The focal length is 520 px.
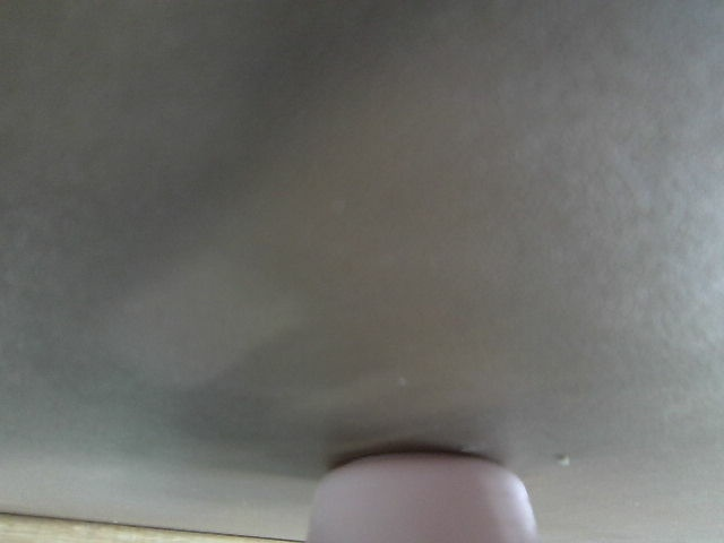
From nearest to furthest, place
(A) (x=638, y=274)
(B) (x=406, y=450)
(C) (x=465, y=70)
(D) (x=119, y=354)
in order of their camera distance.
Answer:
1. (C) (x=465, y=70)
2. (A) (x=638, y=274)
3. (D) (x=119, y=354)
4. (B) (x=406, y=450)

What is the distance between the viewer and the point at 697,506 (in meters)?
0.20

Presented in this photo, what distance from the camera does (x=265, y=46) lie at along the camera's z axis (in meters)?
0.04

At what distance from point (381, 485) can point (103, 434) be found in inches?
2.59

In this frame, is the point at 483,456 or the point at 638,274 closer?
the point at 638,274

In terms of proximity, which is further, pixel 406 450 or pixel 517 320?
pixel 406 450

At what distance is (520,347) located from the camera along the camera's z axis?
0.07m

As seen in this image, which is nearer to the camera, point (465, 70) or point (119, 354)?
point (465, 70)

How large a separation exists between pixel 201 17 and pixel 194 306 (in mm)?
40

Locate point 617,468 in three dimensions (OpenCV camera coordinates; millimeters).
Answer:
(69, 54, 142)

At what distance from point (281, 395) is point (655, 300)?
0.203 ft

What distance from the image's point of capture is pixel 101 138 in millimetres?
41

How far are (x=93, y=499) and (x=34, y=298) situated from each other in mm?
180

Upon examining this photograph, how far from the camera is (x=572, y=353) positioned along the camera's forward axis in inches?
2.99

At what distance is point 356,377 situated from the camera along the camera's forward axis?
0.09m

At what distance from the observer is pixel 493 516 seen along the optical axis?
122mm

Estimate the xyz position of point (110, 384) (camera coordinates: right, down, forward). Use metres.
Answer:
(-0.044, 0.020, 0.090)

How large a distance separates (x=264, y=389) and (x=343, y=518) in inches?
2.05

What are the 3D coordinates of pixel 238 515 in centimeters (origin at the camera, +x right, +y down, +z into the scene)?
(-5.7, 11.1, 23.7)

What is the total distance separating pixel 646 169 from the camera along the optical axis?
4.4cm

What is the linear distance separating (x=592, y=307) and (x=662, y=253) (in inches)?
0.47

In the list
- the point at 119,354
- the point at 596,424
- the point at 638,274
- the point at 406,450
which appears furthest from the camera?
the point at 406,450

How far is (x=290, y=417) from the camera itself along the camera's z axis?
0.11 meters
